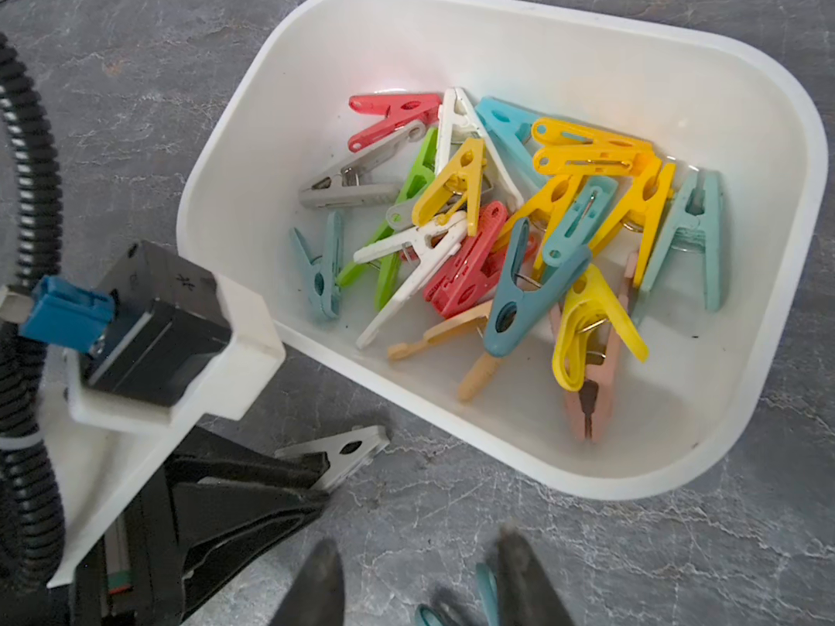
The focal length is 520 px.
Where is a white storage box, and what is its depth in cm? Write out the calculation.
Location: (679, 87)
Endpoints: (253, 63), (780, 333)
Span in the image = √((780 - 253)² + (333 - 63)²) = 592 px
Real span ≈ 24.5 cm
Depth = focal length · real span / span in the image = 520 · 24.5 / 592 = 21.5 cm
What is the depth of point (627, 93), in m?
0.23
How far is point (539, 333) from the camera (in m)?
0.24
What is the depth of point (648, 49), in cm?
20.7
